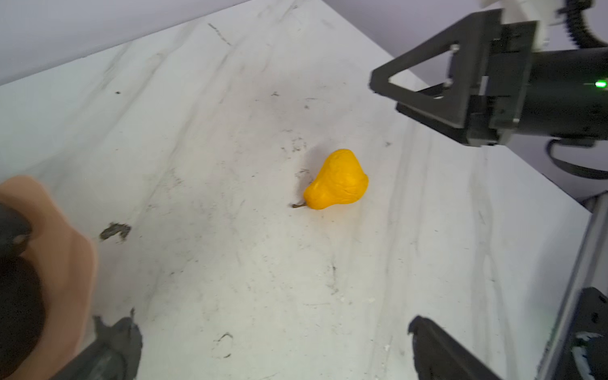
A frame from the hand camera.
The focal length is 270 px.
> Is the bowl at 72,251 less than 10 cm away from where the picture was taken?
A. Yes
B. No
B
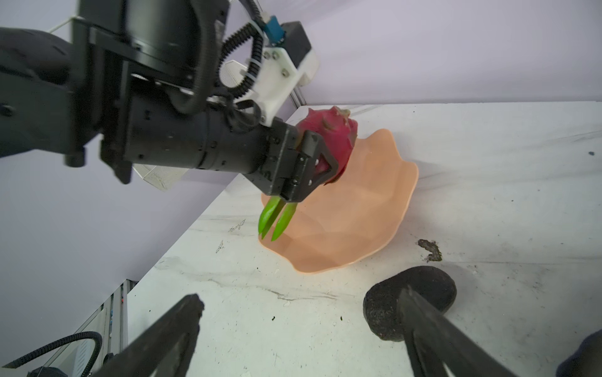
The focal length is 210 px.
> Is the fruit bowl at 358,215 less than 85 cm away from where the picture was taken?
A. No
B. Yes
B
